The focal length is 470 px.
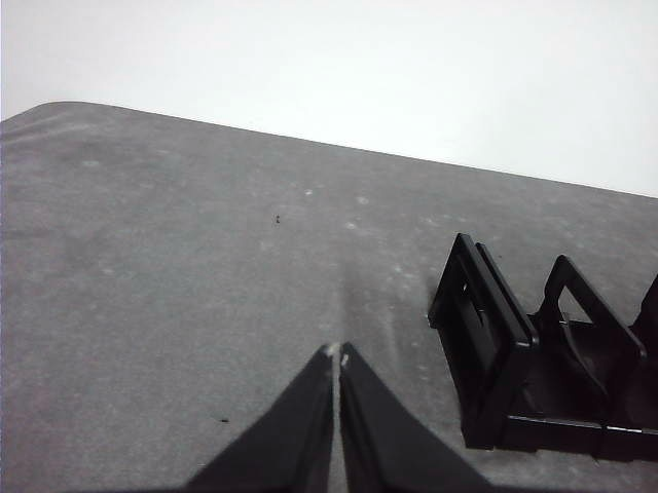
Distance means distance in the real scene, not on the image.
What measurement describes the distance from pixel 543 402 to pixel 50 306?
334 mm

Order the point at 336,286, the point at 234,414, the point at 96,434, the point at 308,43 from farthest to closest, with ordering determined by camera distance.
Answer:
the point at 308,43, the point at 336,286, the point at 234,414, the point at 96,434

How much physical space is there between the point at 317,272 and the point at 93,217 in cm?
20.8

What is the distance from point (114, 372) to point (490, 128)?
617 mm

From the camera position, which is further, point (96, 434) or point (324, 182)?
point (324, 182)

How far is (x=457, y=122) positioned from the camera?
70.3 cm

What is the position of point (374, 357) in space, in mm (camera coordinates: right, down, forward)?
(26, 77, 324)

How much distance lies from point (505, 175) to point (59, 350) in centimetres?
66.5

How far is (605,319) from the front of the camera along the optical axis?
28.2 centimetres

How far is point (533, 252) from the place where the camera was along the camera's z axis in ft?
1.702

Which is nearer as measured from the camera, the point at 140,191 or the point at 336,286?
the point at 336,286

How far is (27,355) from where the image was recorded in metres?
0.275

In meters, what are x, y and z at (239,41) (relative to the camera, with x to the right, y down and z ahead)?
(-0.136, -0.287, 0.655)

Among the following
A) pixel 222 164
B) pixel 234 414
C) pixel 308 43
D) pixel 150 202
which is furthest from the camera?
pixel 308 43

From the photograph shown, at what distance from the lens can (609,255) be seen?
21.59 inches

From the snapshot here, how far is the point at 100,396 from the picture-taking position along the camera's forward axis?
259 mm

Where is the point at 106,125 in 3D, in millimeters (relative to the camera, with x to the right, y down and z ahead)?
(-311, -164, 634)

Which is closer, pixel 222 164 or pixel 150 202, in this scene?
pixel 150 202

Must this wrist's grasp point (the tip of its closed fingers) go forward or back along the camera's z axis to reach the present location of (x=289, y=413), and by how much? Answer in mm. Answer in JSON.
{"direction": "back", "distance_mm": 36}

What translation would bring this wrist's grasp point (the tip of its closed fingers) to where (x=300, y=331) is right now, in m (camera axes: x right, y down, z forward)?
(-0.027, 0.031, 0.212)

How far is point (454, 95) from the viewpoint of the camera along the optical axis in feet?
2.242

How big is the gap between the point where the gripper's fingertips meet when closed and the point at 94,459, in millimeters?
174

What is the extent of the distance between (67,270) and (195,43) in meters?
0.433

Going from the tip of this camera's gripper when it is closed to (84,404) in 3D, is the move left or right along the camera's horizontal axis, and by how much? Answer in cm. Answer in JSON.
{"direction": "left", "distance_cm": 13.7}

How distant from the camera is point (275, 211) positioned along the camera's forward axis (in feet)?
1.631

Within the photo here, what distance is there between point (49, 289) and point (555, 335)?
36.8 centimetres

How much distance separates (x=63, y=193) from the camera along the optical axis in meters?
0.450
